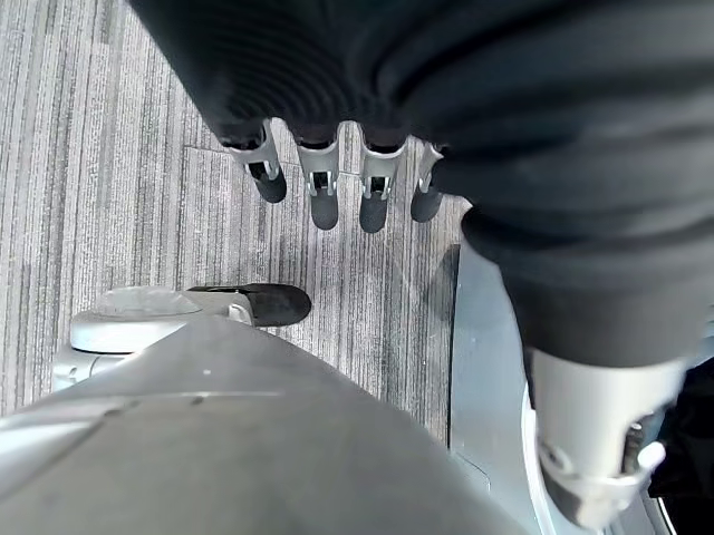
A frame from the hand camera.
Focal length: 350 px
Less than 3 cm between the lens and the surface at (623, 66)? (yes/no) No.
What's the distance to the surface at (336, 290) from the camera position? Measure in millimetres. Around 544 mm.
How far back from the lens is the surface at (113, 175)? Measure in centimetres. Around 48.3 cm.
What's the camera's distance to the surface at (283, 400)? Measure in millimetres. Around 98 mm.
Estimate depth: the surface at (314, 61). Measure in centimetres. Around 6.0 cm.
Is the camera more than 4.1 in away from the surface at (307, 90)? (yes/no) No.
